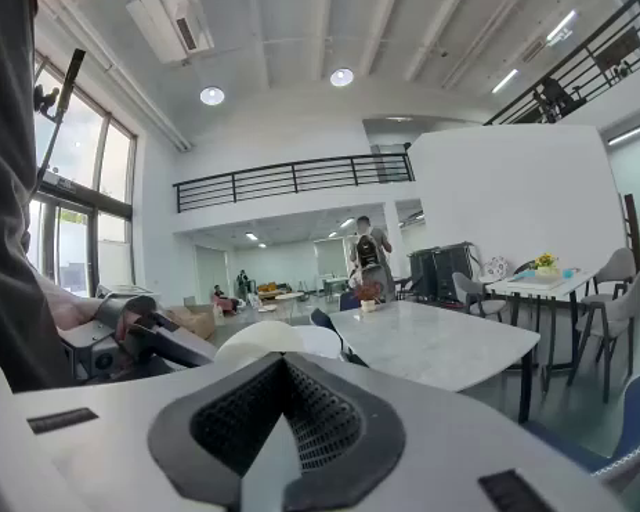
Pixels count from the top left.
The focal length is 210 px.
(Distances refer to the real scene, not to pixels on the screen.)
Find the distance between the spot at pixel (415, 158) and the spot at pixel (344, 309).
Straight line: 4.79 m.
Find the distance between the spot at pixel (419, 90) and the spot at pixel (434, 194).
Straight line: 3.83 m.
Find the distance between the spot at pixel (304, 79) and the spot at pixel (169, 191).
Straight line: 4.80 m.
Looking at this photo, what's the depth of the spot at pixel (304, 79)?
4.83 m.
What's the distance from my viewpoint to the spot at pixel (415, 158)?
4.92 m or so.
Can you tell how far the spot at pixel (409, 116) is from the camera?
It's 5.33 m away.
